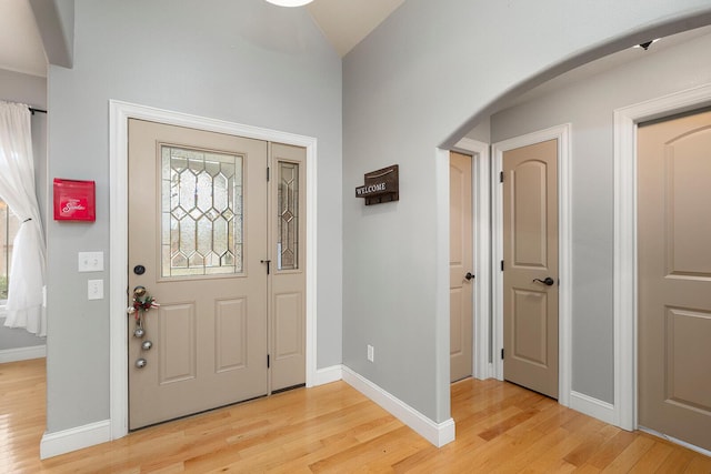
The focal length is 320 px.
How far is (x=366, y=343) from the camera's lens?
2.80 m

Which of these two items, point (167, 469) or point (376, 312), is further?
point (376, 312)

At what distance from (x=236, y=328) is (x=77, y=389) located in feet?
3.31

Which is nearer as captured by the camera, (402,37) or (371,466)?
(371,466)

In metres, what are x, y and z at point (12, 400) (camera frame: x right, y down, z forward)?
(-2.76, 1.32, 2.58)

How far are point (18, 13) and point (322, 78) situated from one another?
2.26m

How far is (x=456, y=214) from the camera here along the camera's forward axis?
3.04m

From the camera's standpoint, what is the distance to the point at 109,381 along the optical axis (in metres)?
2.12

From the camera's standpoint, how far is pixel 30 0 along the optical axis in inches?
59.4

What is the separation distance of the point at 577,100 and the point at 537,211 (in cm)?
93

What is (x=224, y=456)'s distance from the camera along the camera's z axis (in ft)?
6.47

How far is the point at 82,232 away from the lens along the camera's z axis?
205cm

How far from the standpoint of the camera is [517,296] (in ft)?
9.78

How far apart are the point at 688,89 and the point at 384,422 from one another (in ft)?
9.84

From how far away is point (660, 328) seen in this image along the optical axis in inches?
86.7

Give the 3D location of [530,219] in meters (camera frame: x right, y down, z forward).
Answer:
(1.57, -0.16, 2.87)

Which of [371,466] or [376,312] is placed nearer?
[371,466]

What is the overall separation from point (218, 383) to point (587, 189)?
10.7ft

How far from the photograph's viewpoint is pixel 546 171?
9.07 feet

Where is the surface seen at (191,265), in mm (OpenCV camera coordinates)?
(-1257, 222, 2453)

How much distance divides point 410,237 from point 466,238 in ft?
3.35
